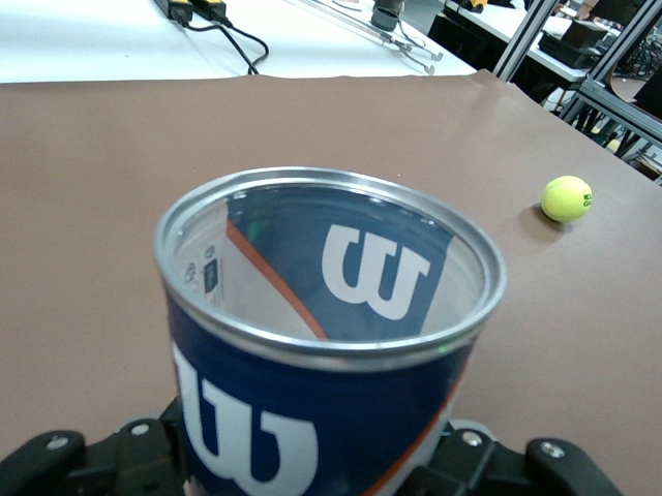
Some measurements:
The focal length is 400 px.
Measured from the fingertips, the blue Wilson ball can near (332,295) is 49 mm away.
